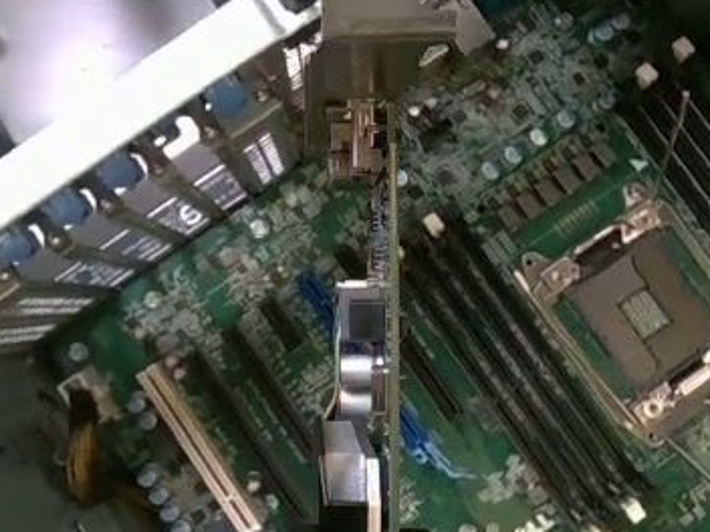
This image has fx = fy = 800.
What's the square processor socket at (640, 307)'s width in inches? Leave out the unit.
1.9
How much distance lies between the square processor socket at (640, 307) and the motherboard at (672, 416), point to point in inches? Leave out the unit.
1.9
